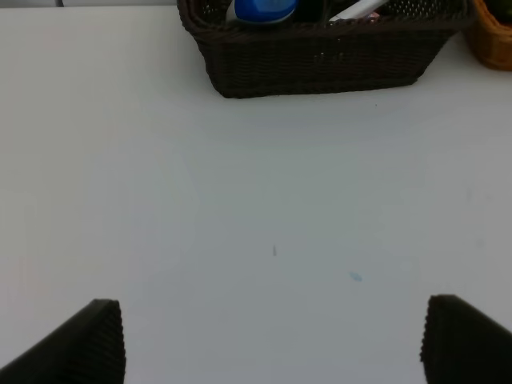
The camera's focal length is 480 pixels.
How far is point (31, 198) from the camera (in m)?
0.45
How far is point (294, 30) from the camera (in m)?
0.45
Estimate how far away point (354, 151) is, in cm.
50.4
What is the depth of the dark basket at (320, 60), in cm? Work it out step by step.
Physical size ≈ 25.0 cm
Opposite edges: (198, 49), (440, 49)
Size in pixels = 440 - 198 = 242 px
Distance = focal length · physical size / size in pixels = 480 · 25.0 / 242 = 49.6 cm
